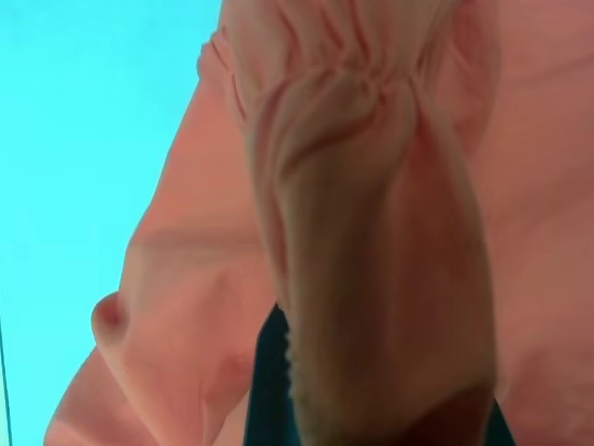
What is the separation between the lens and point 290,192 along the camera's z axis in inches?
3.38

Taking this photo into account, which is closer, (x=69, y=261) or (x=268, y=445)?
(x=268, y=445)

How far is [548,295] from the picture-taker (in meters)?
0.128

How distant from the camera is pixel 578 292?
0.127 meters

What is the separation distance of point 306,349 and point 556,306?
93 mm

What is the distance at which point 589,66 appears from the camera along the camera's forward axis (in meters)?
0.130

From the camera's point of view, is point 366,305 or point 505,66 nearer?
point 366,305

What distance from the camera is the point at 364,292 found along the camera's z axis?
0.256ft

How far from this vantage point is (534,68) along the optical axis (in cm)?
13.1

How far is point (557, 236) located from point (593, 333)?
0.031 metres

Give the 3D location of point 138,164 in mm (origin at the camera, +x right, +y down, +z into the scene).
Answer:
(-84, -31, 226)

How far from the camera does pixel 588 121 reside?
0.428ft

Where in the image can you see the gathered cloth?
[380, 238]

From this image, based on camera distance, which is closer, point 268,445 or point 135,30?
point 268,445

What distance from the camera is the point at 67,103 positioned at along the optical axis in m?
0.247

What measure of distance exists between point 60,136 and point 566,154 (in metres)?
0.250

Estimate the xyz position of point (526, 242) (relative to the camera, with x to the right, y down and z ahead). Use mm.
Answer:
(71, 6, 130)
